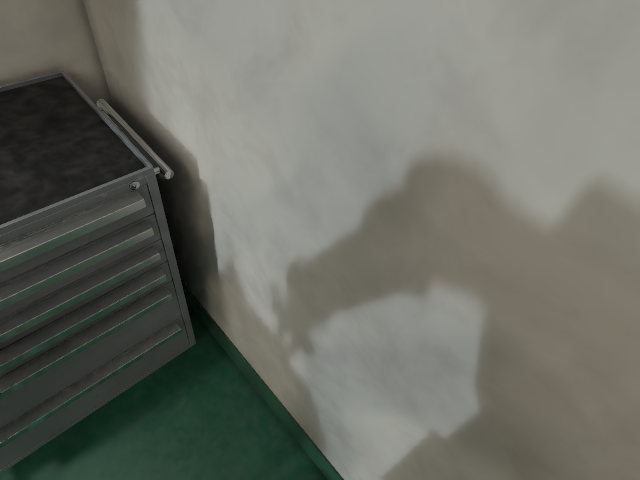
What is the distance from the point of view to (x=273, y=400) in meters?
1.45

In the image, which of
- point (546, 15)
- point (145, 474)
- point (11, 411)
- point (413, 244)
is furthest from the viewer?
point (145, 474)

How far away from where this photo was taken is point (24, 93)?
1.00 metres

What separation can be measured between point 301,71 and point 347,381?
651mm

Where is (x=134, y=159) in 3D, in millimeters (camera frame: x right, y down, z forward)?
(-405, -176, 902)

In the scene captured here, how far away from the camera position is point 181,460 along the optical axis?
1.39m

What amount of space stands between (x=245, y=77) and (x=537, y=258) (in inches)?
19.28

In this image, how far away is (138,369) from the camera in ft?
4.46

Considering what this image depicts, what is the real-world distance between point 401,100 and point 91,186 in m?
0.68

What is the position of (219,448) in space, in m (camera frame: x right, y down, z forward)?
(-0.346, 0.718, 1.424)

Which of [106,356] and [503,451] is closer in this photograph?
[503,451]

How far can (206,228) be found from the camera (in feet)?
3.72

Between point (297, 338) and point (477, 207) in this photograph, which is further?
point (297, 338)

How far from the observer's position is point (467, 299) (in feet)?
1.68

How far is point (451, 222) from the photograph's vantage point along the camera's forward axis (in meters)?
0.47

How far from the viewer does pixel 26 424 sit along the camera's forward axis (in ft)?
3.58

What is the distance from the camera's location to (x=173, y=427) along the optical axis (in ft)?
4.75

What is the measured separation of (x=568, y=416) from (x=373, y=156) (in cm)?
38.2

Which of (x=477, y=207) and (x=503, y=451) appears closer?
(x=477, y=207)

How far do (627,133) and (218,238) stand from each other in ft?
3.08

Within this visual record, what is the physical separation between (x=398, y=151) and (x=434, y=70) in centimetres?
10.4

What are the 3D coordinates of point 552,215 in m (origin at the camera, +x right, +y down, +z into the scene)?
(0.213, -0.022, 0.380)

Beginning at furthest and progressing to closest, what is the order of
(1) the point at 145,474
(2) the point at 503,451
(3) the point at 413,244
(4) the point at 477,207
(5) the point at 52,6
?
(1) the point at 145,474 → (5) the point at 52,6 → (2) the point at 503,451 → (3) the point at 413,244 → (4) the point at 477,207
